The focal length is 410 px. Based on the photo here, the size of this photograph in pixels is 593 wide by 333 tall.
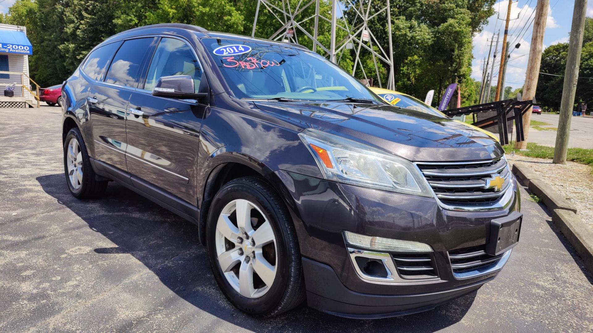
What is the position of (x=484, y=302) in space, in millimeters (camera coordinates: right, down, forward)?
(1277, 923, 2777)

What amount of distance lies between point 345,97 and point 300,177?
1.41 m

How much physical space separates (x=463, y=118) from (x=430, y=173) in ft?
43.0

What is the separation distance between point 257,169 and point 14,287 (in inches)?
72.6

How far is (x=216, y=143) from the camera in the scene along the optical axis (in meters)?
2.56

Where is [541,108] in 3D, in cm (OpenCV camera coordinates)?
(4401, -1052, 7362)

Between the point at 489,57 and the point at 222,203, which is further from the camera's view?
the point at 489,57

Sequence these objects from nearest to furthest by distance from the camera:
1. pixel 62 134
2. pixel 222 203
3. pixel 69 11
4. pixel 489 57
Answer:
1. pixel 222 203
2. pixel 62 134
3. pixel 69 11
4. pixel 489 57

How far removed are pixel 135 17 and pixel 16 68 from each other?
1007 cm

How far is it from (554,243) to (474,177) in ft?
8.48

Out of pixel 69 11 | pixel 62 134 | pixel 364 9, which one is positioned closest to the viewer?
pixel 62 134

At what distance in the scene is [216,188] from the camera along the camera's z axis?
2.69m

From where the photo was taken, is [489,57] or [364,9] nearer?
[364,9]

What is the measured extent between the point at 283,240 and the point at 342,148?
56 centimetres

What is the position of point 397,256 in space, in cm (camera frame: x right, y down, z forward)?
(49, 44, 198)

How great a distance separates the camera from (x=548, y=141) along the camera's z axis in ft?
51.6

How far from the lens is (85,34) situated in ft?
133

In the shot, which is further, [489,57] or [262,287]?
[489,57]

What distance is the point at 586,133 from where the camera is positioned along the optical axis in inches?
776

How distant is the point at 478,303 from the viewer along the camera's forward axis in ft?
9.05

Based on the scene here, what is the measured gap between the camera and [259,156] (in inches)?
88.7

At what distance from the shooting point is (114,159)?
12.5 feet

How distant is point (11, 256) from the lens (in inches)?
123
